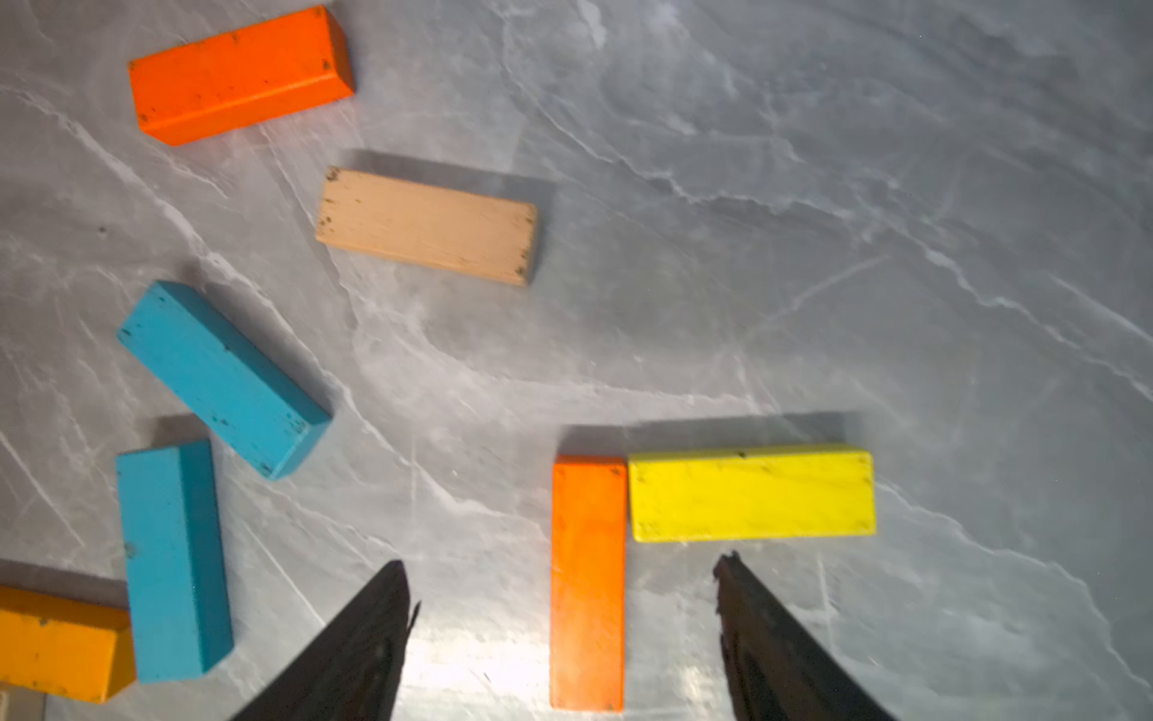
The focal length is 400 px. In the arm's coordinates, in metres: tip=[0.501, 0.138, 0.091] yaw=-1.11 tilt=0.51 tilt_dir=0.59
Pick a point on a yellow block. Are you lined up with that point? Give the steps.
Yellow block: pixel (786, 491)
Going straight down, the gripper lands at: (579, 498)
Gap right in the picture ~ 0.078 m
Gap up in the picture ~ 0.005 m
Picture right, in the arm's axes = (cos(yaw), sin(yaw)) = (cos(-1.11), sin(-1.11)) = (0.445, -0.896)
Picture up, in the arm's axes = (-sin(yaw), cos(yaw)) = (0.896, 0.445)
Move = gap right * picture right + gap up * picture up = 0.078 * (0.445, -0.896) + 0.005 * (0.896, 0.445) = (0.039, -0.068) m
Target = tip + move = (0.501, 0.138) + (0.039, -0.068) = (0.540, 0.070) m
Length of the move = sqrt(0.039**2 + (-0.068)**2) = 0.078 m
Lined up (within 0.02 m)? 0.078 >= 0.02, so no
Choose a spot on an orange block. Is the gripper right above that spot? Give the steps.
Orange block: pixel (274, 68)
Going straight down, the gripper lands at: (579, 498)
Gap right in the picture ~ -0.131 m
Gap up in the picture ~ 0.166 m
Picture right, in the arm's axes = (cos(yaw), sin(yaw)) = (cos(-1.11), sin(-1.11)) = (0.445, -0.896)
Picture up, in the arm's axes = (-sin(yaw), cos(yaw)) = (0.896, 0.445)
Move = gap right * picture right + gap up * picture up = -0.131 * (0.445, -0.896) + 0.166 * (0.896, 0.445) = (0.090, 0.191) m
Target = tip + move = (0.501, 0.138) + (0.090, 0.191) = (0.591, 0.329) m
Length of the move = sqrt(0.090**2 + 0.191**2) = 0.211 m
Lined up (within 0.02 m)? 0.211 >= 0.02, so no
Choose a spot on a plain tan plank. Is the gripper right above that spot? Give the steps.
Plain tan plank: pixel (394, 219)
Going straight down, the gripper lands at: (579, 498)
Gap right in the picture ~ -0.078 m
Gap up in the picture ~ 0.104 m
Picture right, in the arm's axes = (cos(yaw), sin(yaw)) = (cos(-1.11), sin(-1.11)) = (0.445, -0.896)
Picture up, in the arm's axes = (-sin(yaw), cos(yaw)) = (0.896, 0.445)
Move = gap right * picture right + gap up * picture up = -0.078 * (0.445, -0.896) + 0.104 * (0.896, 0.445) = (0.058, 0.116) m
Target = tip + move = (0.501, 0.138) + (0.058, 0.116) = (0.559, 0.254) m
Length of the move = sqrt(0.058**2 + 0.116**2) = 0.130 m
Lined up (within 0.02 m)? 0.130 >= 0.02, so no
